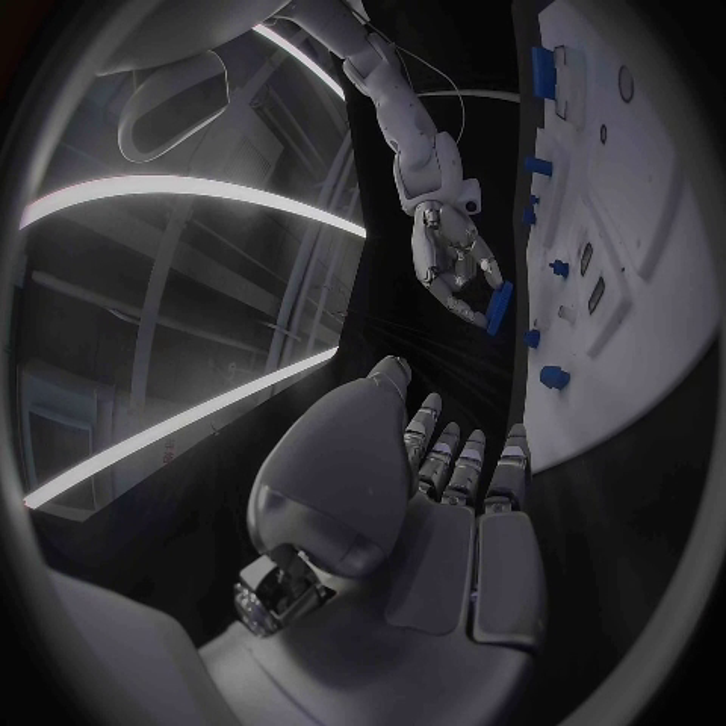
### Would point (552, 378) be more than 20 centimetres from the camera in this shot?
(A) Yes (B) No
B

